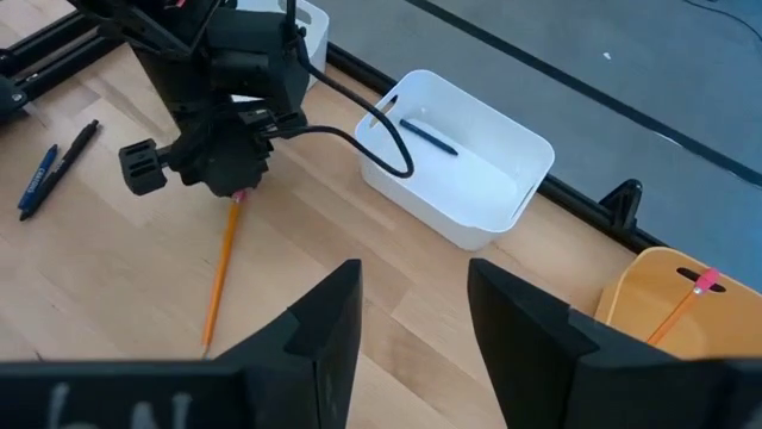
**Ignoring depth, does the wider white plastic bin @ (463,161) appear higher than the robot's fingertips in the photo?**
Yes.

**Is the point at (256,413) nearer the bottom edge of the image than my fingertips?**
Yes.

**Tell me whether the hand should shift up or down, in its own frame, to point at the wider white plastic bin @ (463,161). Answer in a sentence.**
In the gripper's frame, the vertical direction toward the wider white plastic bin @ (463,161) is down.

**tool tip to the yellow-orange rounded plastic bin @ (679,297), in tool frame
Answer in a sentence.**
In gripper coordinates, the offset from the fingertips to the yellow-orange rounded plastic bin @ (679,297) is 313 mm right, 177 mm down and 263 mm forward.

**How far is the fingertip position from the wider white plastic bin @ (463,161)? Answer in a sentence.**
The wider white plastic bin @ (463,161) lies roughly 415 mm from the fingertips.

